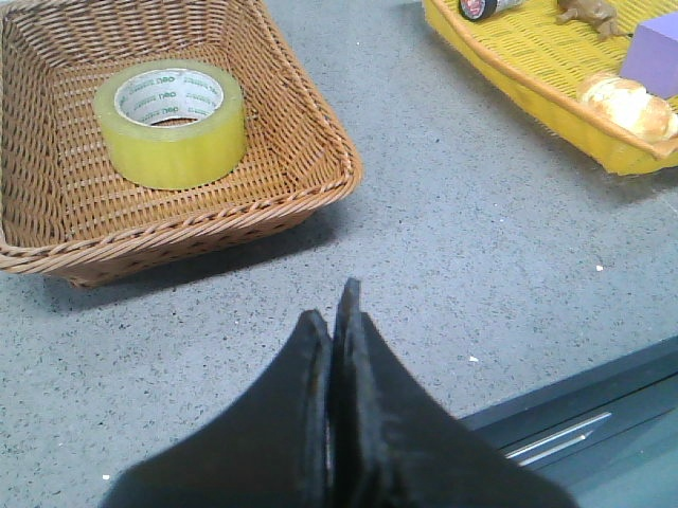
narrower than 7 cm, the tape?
no
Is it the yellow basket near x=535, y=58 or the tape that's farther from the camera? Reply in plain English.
Comparing the yellow basket near x=535, y=58 with the tape, the object at greater depth is the yellow basket.
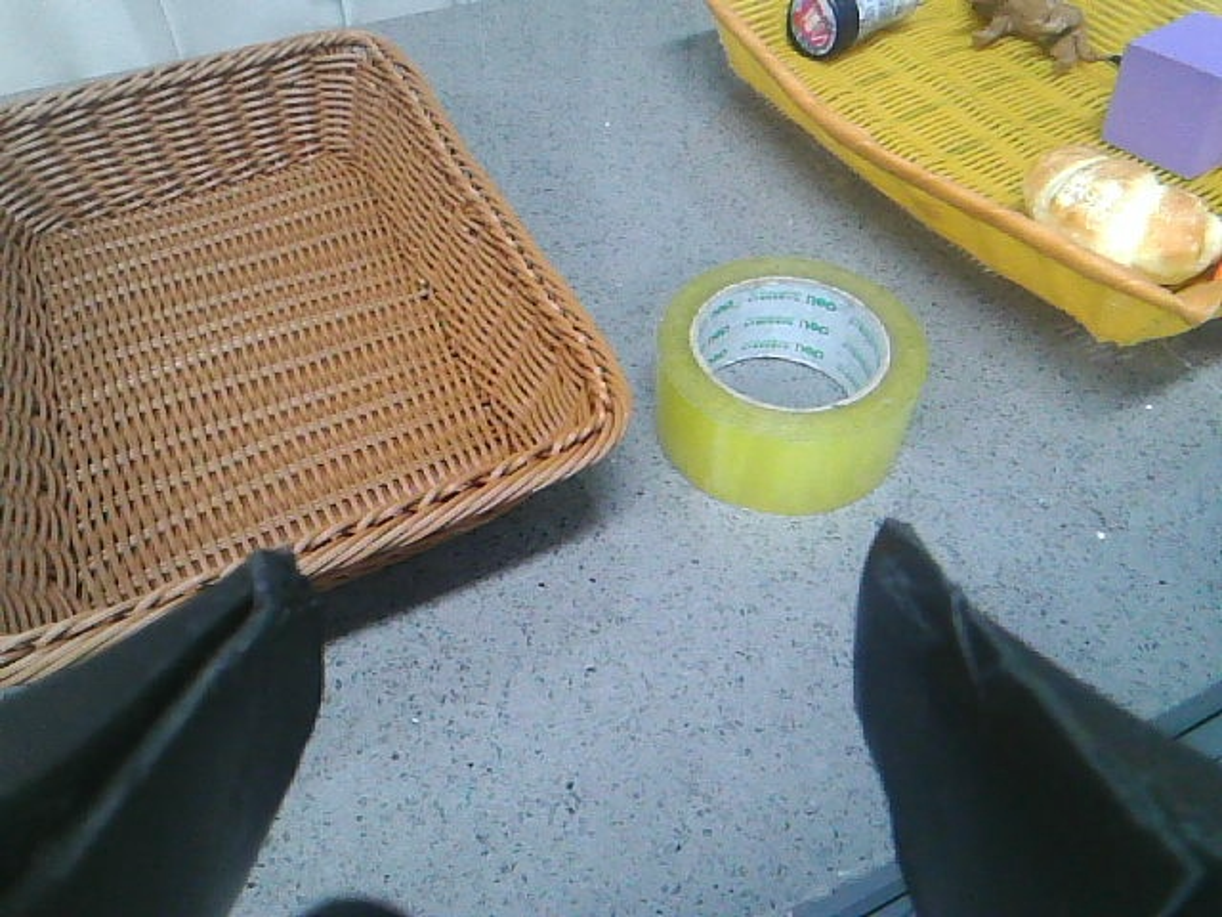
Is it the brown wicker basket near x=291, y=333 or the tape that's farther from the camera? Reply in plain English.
Comparing the brown wicker basket near x=291, y=333 with the tape, the object at greater depth is the brown wicker basket.
